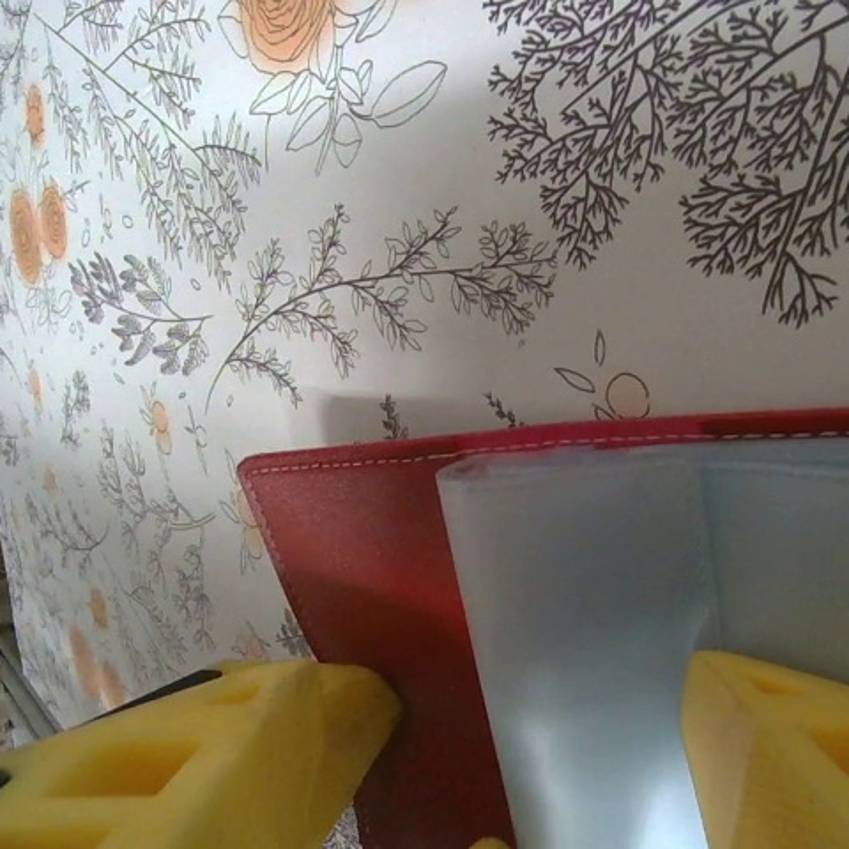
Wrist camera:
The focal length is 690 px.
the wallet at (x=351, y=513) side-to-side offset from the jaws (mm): 31 to the left
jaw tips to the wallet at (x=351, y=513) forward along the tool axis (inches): 2.2
